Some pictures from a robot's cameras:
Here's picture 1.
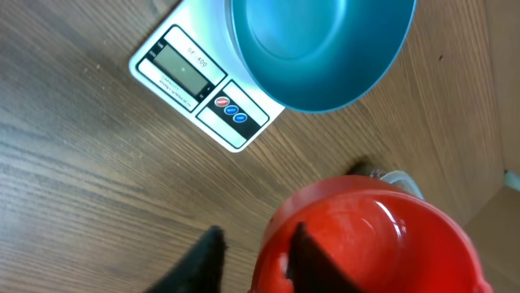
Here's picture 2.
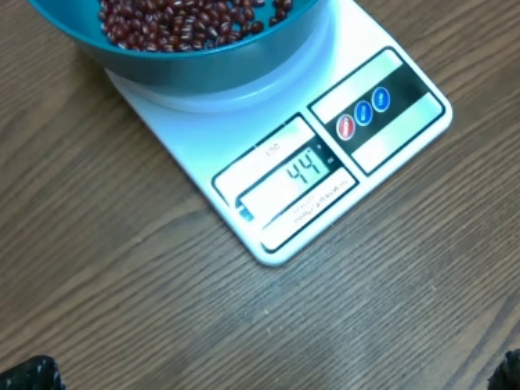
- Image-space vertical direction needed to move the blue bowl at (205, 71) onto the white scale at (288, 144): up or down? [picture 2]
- down
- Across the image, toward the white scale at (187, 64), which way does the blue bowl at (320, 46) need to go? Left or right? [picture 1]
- left
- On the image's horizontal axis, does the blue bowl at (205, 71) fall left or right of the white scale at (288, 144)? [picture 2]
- left
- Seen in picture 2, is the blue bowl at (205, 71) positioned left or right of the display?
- left
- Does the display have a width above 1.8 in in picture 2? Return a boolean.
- false
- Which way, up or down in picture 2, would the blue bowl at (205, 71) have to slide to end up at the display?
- down
